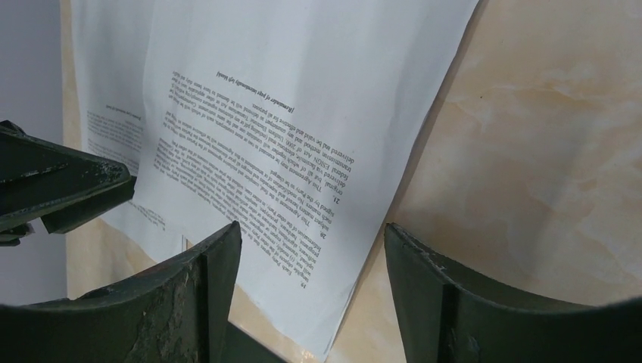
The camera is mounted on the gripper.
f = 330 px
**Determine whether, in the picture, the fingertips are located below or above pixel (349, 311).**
The fingertips appear above pixel (349, 311) in the picture.

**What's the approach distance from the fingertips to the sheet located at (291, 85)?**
I'd say 72 millimetres.

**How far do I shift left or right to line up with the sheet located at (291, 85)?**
About 12 millimetres left.

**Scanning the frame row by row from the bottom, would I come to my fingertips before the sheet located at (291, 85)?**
Yes.

